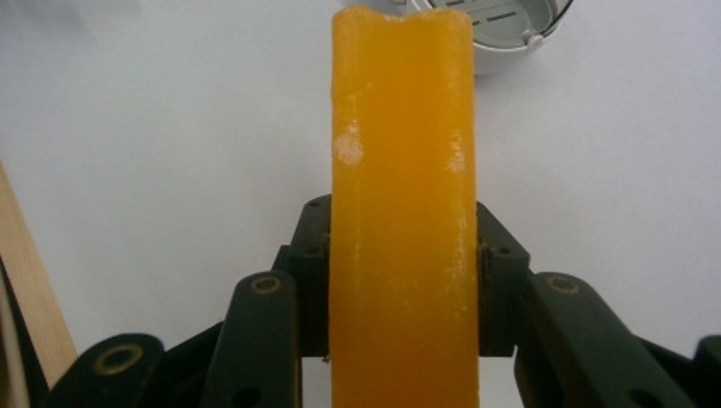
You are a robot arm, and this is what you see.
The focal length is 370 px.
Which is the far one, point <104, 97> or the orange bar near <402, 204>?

point <104, 97>

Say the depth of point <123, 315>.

8.1 in

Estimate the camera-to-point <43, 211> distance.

8.5 in

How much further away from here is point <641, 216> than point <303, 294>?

5.4 in

